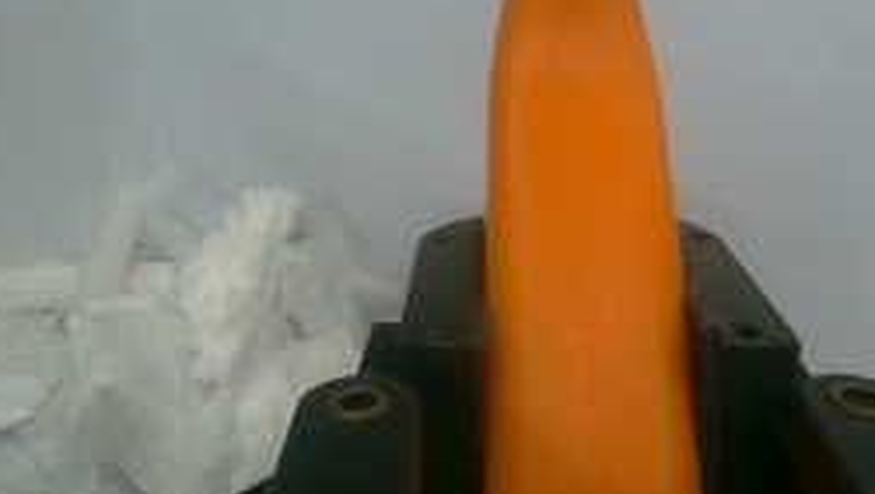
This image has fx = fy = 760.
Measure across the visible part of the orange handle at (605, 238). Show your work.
True size ≈ 2.2 cm
Opposite edges: (491, 238), (677, 238)
Size in the image = 677 − 491 = 186 px
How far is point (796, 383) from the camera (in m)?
0.07
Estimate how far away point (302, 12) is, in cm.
23.8
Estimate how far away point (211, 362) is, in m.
0.14
